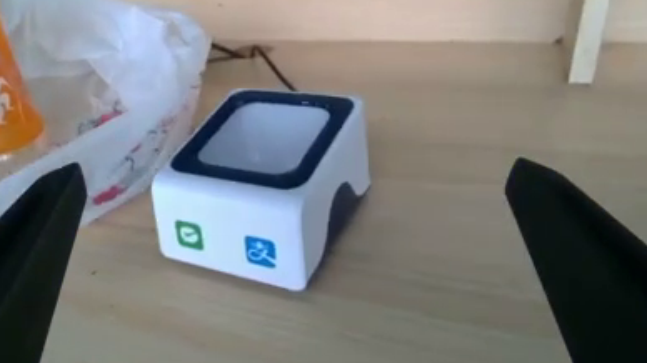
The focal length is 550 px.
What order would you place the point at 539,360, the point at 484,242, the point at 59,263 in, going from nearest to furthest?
the point at 59,263 < the point at 539,360 < the point at 484,242

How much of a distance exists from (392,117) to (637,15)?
0.875ft

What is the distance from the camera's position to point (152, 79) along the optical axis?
1.702 feet

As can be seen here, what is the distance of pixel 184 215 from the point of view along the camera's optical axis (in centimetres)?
30.9

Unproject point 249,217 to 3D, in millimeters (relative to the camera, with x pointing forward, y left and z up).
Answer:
(290, 40, -20)

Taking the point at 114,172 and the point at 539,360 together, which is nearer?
the point at 539,360

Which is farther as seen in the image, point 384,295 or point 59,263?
point 384,295

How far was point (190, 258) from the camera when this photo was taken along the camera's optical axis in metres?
0.320

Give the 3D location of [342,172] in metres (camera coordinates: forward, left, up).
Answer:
(0.327, -0.010, 0.005)

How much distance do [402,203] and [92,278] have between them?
209mm

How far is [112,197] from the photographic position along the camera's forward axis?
1.253 feet

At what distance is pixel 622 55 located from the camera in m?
0.548

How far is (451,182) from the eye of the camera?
1.295ft

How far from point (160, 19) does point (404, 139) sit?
0.279m

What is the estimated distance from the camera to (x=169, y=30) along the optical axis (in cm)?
53.4

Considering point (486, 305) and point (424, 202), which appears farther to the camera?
point (424, 202)

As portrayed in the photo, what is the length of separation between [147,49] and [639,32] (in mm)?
479

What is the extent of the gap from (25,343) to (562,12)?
2.010ft

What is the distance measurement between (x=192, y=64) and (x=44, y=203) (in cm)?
40.6

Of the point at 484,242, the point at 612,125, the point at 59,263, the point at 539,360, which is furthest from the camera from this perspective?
the point at 612,125

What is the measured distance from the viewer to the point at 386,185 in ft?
1.301

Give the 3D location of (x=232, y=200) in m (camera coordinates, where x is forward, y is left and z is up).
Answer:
(0.291, 0.049, -0.011)

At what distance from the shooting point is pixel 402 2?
0.628 metres
